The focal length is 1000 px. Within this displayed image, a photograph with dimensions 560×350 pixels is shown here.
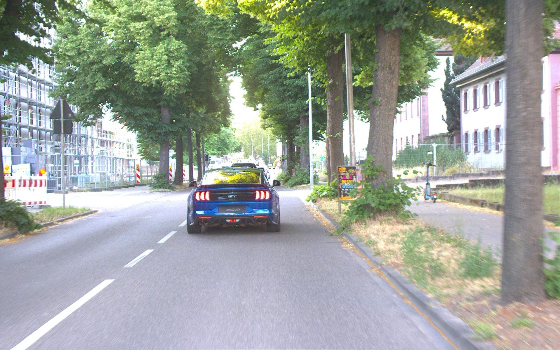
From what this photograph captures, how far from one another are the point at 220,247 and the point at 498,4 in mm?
7395

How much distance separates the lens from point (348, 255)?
16.3 meters

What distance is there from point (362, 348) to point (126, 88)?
52.6m

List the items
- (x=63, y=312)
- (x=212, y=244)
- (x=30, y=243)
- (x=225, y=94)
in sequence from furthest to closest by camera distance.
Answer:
(x=225, y=94), (x=30, y=243), (x=212, y=244), (x=63, y=312)

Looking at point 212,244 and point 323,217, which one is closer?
point 212,244

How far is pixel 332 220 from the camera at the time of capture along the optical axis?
25.7m

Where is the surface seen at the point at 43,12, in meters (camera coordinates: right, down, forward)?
(-5.35, -3.59, 22.81)

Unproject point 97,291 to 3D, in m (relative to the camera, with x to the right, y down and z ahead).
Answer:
(-2.20, 1.44, 12.15)

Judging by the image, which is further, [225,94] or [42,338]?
[225,94]

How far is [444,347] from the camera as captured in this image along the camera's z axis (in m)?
8.42

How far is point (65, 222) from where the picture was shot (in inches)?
1028

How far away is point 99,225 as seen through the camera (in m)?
25.5

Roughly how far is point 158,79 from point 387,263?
40404mm

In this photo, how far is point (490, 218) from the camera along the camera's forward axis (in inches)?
913

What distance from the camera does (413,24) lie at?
1874 centimetres

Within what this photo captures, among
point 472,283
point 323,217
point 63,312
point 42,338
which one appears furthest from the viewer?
point 323,217

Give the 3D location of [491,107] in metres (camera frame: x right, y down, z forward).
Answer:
(14.22, -4.25, 66.75)

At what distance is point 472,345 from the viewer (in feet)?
26.3

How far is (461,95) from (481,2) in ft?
186

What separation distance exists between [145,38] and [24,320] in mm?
45211

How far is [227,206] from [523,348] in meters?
12.0

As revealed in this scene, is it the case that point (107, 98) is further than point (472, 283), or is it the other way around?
point (107, 98)

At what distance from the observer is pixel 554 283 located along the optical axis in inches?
359
